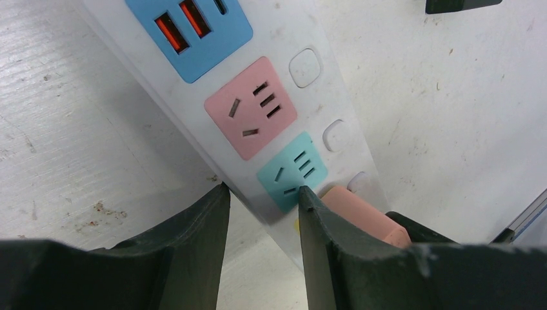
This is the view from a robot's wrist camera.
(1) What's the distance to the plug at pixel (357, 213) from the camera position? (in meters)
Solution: 0.139
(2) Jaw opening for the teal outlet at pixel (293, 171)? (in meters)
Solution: 0.034
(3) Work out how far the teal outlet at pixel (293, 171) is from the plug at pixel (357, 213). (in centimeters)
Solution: 3.8
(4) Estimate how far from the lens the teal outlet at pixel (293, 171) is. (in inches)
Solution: 5.6
